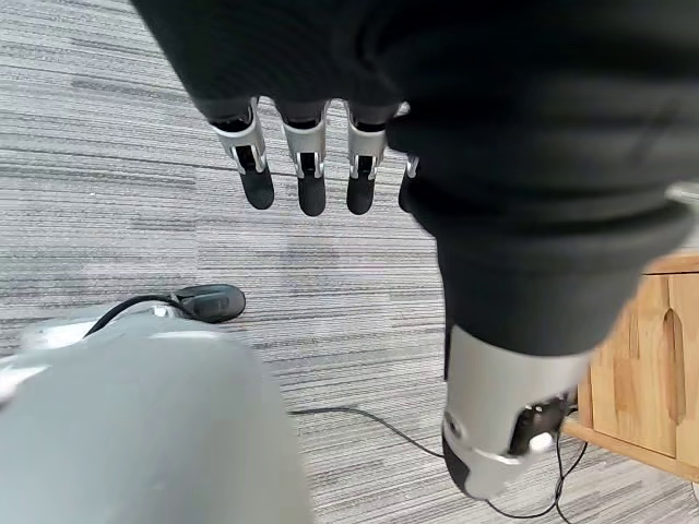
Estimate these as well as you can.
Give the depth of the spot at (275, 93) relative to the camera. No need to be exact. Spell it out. eight centimetres
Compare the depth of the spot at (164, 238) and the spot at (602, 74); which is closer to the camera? the spot at (602, 74)
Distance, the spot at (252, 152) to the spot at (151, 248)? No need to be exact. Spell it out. forty-nine centimetres
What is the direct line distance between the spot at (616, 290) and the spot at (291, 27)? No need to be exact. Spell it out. eight centimetres
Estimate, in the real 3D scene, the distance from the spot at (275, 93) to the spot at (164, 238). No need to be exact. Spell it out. fifty-six centimetres
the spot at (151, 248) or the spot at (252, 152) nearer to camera the spot at (252, 152)
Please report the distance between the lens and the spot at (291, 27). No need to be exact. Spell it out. six centimetres
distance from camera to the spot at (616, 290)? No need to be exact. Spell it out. six centimetres
